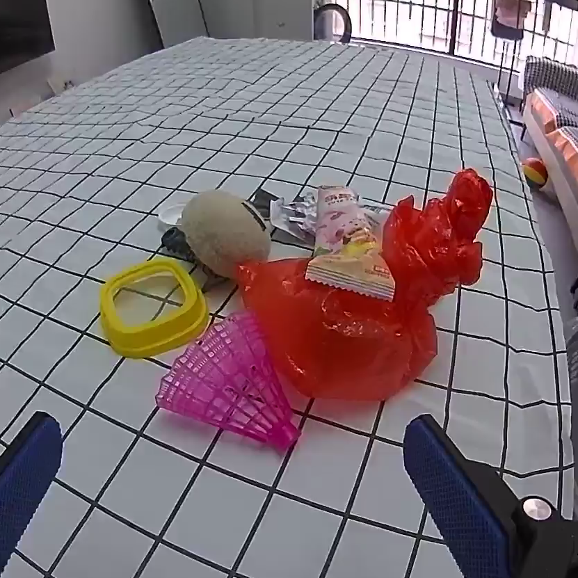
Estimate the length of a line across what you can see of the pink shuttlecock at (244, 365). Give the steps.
True span: about 5.5 cm
Endpoints: (223, 428), (258, 326)
Span in pixels = sqrt((258 - 223)^2 + (428 - 326)^2) = 108 px
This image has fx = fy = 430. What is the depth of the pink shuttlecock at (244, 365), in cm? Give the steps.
Distance from the camera = focal length * true span / span in pixels = 430 * 5.5 / 108 = 21.9 cm
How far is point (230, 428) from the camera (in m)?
0.211
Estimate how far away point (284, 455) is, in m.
0.211
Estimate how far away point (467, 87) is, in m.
0.688
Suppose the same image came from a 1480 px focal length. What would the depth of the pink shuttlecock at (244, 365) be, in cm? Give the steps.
Distance from the camera = focal length * true span / span in pixels = 1480 * 5.5 / 108 = 75.4 cm
